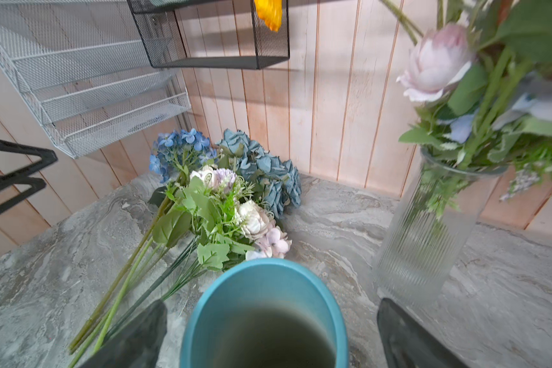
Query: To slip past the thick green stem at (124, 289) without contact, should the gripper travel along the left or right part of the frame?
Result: right
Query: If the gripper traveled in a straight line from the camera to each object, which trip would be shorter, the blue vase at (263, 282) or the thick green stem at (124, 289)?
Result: the blue vase
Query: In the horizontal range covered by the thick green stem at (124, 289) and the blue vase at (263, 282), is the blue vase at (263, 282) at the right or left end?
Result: right
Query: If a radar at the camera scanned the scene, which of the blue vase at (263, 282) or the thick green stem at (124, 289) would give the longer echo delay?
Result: the thick green stem
